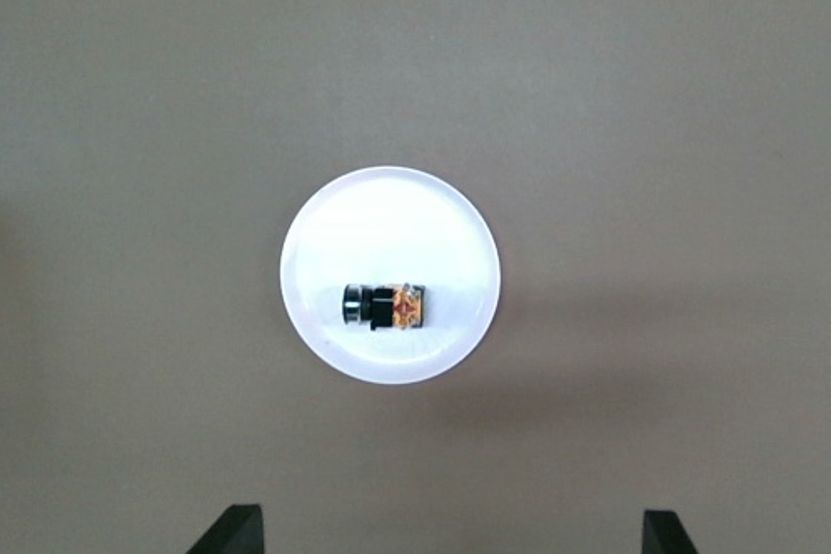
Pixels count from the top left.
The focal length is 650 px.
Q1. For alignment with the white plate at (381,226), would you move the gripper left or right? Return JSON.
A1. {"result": "left"}

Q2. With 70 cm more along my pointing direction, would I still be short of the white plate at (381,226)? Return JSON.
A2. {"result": false}

